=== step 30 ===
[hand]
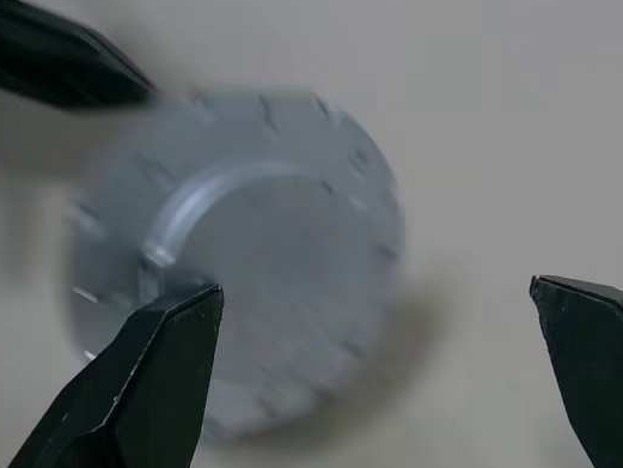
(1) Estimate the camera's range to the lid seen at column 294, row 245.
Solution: 121 mm
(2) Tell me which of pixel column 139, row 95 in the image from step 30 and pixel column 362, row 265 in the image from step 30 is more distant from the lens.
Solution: Pixel column 139, row 95 in the image from step 30
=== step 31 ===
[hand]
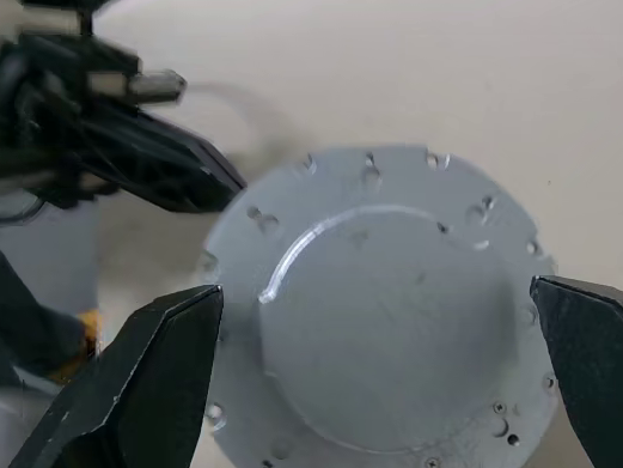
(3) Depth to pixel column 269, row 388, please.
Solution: 98 mm
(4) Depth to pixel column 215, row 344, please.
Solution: 94 mm
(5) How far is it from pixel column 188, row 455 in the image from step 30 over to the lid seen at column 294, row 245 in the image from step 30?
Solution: 57 mm
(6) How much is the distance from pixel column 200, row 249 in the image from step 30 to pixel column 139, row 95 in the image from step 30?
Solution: 104 mm
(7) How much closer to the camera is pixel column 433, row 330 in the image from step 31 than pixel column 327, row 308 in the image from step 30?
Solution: 28 mm
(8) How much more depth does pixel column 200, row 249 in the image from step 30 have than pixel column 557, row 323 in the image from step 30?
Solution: 21 mm
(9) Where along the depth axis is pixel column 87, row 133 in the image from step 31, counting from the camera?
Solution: 173 mm
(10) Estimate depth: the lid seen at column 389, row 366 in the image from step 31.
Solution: 100 mm
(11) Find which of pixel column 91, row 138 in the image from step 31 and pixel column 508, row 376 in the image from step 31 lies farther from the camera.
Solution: Pixel column 91, row 138 in the image from step 31
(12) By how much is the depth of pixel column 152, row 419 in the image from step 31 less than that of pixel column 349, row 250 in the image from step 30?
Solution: 63 mm
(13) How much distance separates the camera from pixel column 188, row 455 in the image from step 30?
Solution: 79 mm
